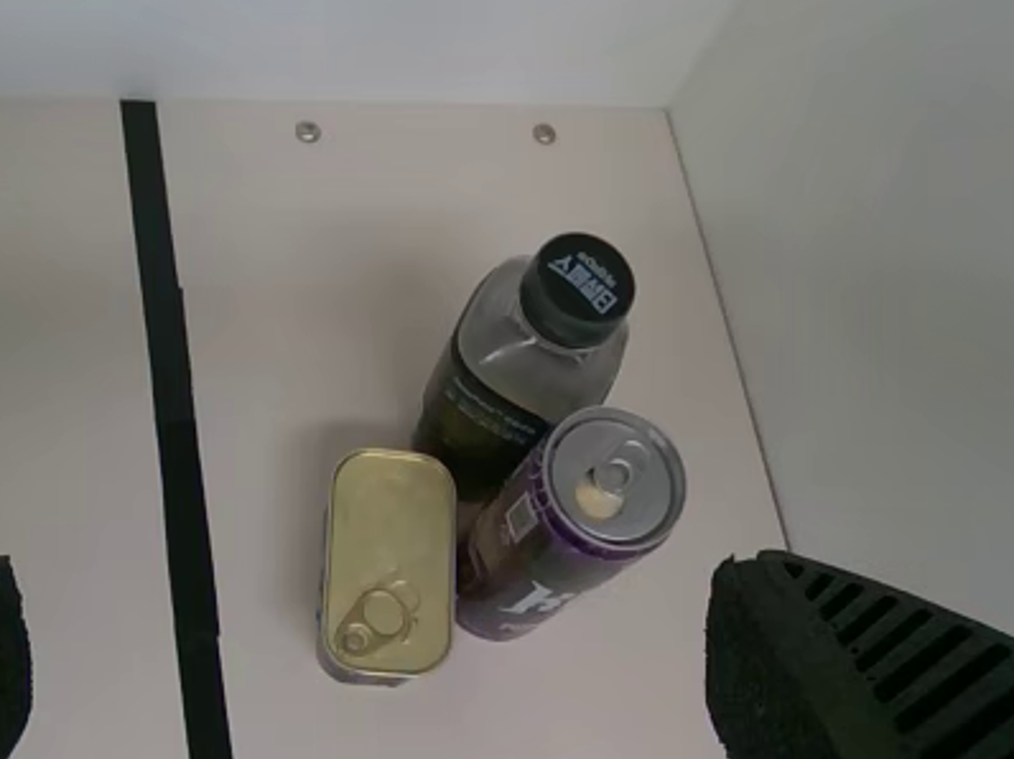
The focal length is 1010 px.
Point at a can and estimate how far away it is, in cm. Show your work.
Pixel: (594, 500)
Edge pixels: (520, 465), (598, 581)
Size in the image = √((598 − 520)² + (581 − 465)²) = 140 px
Real size ≈ 5.1 cm
Depth = focal length × real size ÷ size in the image = 1010 × 5.1 ÷ 140 = 36.8 cm
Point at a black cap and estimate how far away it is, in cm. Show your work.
Pixel: (577, 291)
Edge pixels: (537, 331), (618, 250)
Size in the image = √((618 − 537)² + (331 − 250)²) = 115 px
Real size ≈ 4.3 cm
Depth = focal length × real size ÷ size in the image = 1010 × 4.3 ÷ 115 = 37.8 cm
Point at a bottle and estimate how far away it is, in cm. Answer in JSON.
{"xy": [536, 347], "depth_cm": 37.9}
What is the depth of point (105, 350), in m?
0.48
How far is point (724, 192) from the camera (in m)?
0.57
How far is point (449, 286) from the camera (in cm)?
54.2
